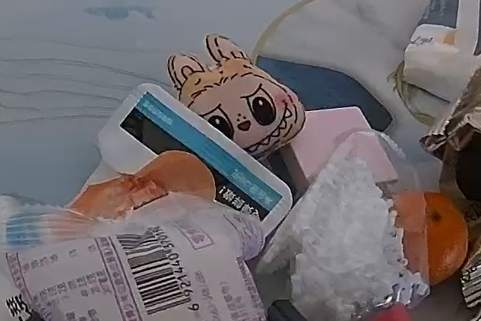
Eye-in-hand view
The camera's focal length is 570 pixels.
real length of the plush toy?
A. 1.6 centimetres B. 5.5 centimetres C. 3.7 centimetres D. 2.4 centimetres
B.

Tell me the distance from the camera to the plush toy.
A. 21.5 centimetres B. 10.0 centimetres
A.

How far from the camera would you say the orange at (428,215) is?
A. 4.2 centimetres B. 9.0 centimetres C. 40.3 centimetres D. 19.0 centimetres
D.

